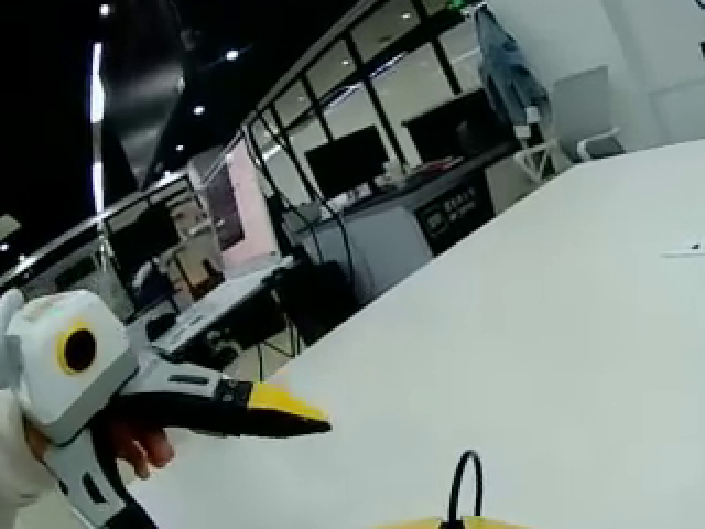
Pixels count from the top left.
How far back from the lens is pixel (58, 448)? Answer in a sentence.
The depth of pixel (58, 448) is 212 millimeters.

How far back from the lens is pixel (161, 497)? Answer in a sentence.
The depth of pixel (161, 497) is 457 millimeters.

How far back from the lens is pixel (662, 212)? Answer in a sentence.
The depth of pixel (662, 212) is 528 millimeters.

How far back from the lens is pixel (516, 102)? Answer in a sentence.
The depth of pixel (516, 102) is 2307 millimeters.

How far back from the lens is pixel (335, 380)? Answer in a sentence.
The depth of pixel (335, 380) is 537 millimeters.

How far back from the lens is pixel (241, 503)? Answer in a sentence.
The depth of pixel (241, 503) is 376 millimeters.

Camera distance of pixel (565, 181)? Answer in a sentence.
From the lens, pixel (565, 181) is about 963 millimeters away.

